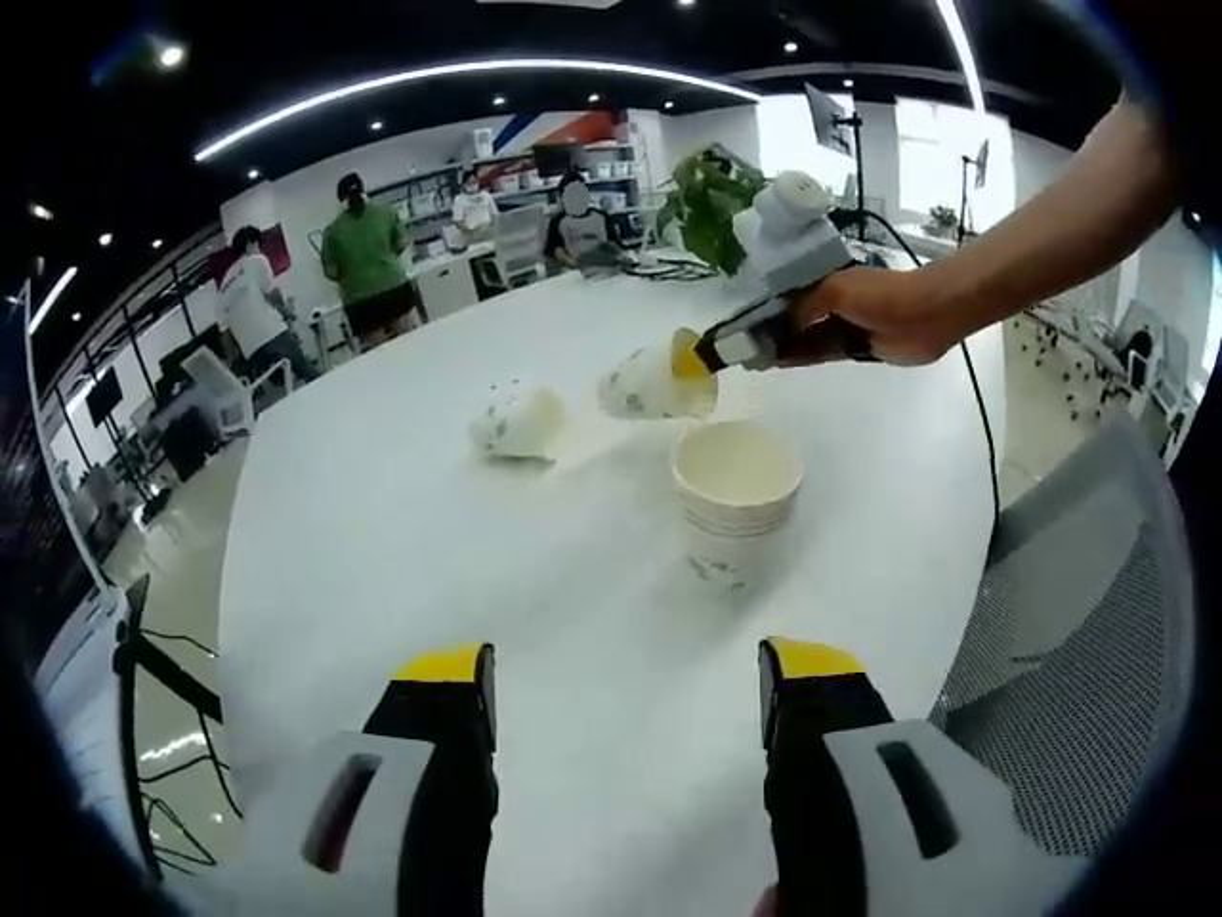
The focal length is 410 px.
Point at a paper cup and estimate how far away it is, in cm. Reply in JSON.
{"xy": [520, 425], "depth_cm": 38.7}
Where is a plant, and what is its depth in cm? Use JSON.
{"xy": [715, 182], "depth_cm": 66.2}
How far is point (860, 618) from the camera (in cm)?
23.0
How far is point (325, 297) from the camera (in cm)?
311.1
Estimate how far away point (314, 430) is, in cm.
58.0
